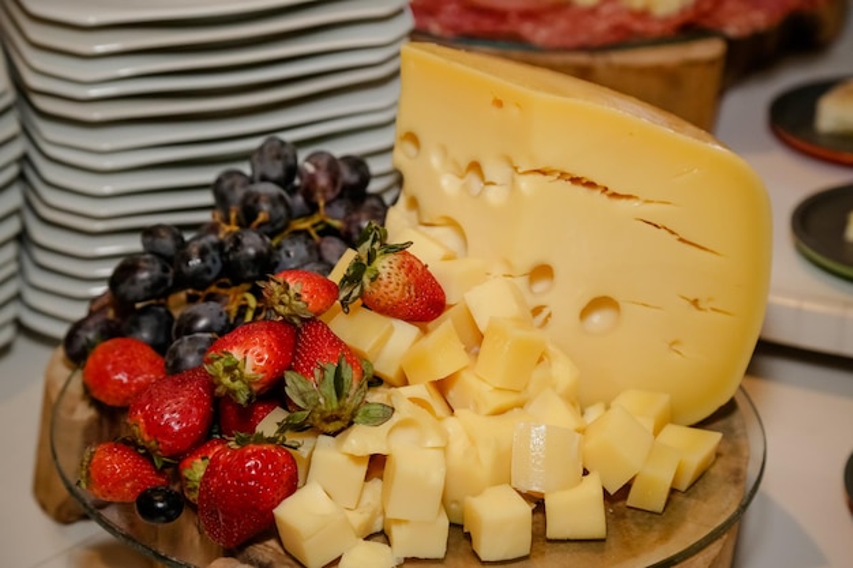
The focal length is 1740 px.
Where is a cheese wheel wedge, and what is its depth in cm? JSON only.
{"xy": [592, 219], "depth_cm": 73.0}
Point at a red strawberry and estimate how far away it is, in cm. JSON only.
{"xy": [329, 384], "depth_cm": 68.0}
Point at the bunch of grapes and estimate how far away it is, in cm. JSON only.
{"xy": [232, 254], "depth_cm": 77.7}
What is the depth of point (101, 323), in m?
0.810
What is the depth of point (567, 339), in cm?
75.0
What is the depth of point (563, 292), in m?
0.743
